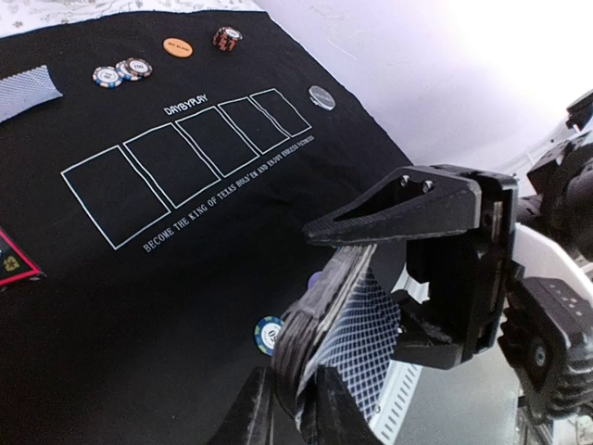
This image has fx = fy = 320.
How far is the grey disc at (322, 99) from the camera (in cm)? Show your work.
True span ≈ 6.1 cm
Opposite edges: (310, 87), (332, 109)
Span in pixels = √((332 − 310)² + (109 − 87)²) = 31 px
Distance = focal length × true span ÷ span in pixels = 320 × 6.1 ÷ 31 = 63.0 cm
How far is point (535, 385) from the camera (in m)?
0.08
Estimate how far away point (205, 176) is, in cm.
33.9
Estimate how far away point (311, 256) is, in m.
0.37
